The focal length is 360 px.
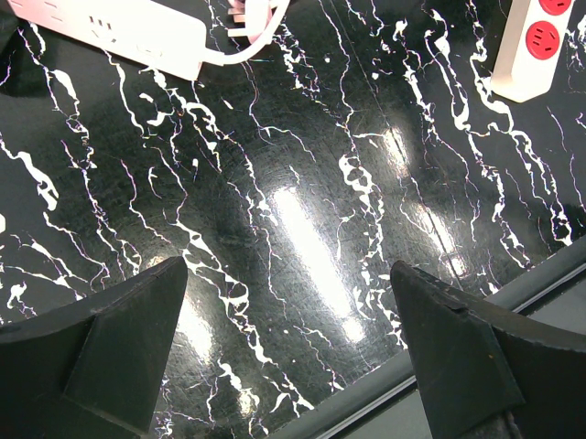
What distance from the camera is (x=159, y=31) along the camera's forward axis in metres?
0.265

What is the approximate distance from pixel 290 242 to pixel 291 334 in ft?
0.285

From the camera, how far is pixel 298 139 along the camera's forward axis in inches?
13.00

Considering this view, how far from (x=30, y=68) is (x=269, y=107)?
0.645 feet

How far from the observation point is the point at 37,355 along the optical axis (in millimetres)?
64

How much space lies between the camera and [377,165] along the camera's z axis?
13.61 inches

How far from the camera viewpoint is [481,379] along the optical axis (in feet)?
0.262

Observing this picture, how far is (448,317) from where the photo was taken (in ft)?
0.317

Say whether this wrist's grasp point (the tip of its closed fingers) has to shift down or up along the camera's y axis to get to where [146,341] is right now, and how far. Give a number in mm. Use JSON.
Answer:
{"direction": "down", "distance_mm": 17}

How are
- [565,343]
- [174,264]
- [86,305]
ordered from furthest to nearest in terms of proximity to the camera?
[174,264] > [86,305] > [565,343]

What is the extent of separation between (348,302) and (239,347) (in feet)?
0.365

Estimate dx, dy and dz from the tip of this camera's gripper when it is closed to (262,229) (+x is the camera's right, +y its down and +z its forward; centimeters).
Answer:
(-2.7, -1.4, 17.8)

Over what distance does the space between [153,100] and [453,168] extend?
0.961ft

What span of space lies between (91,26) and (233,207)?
0.177m

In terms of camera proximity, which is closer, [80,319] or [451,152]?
[80,319]

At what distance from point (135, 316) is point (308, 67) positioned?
290 millimetres

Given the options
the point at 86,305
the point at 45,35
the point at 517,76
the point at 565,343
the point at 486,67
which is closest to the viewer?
the point at 565,343

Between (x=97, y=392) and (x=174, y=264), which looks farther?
(x=174, y=264)

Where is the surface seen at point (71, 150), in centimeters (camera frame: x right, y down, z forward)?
(-18.6, -6.1, 29.5)

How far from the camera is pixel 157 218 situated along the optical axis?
31.0 cm

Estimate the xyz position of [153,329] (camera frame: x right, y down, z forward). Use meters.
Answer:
(-0.046, 0.035, 0.115)

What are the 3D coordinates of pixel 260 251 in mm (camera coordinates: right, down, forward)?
(-31, 26, 328)

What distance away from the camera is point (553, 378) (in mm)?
58

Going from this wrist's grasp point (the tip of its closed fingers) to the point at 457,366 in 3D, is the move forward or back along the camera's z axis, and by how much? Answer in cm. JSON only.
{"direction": "back", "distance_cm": 5.8}

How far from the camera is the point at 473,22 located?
1.175 feet

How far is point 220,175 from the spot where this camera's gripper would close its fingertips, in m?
0.191
